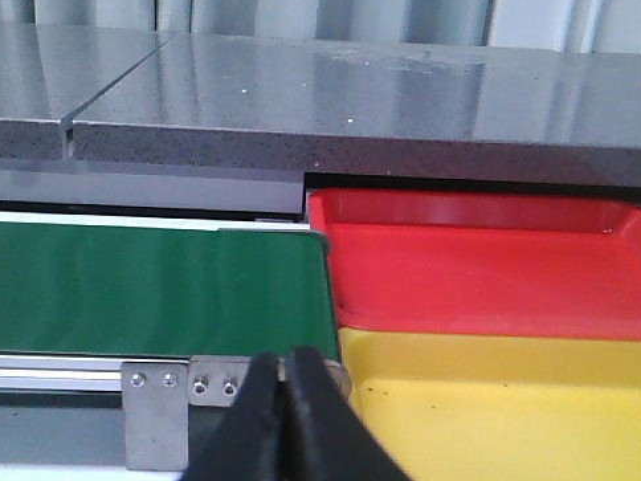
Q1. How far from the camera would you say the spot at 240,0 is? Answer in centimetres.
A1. The spot at 240,0 sits about 117.6 centimetres away.

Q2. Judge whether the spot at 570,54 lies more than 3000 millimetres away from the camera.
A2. No

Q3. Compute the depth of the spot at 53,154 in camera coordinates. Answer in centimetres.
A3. 59.8 centimetres.

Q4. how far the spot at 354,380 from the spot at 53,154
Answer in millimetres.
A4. Around 368 millimetres.

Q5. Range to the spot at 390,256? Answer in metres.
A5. 0.592 metres from the camera.

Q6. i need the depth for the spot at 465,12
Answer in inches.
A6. 47.0 inches, roughly.

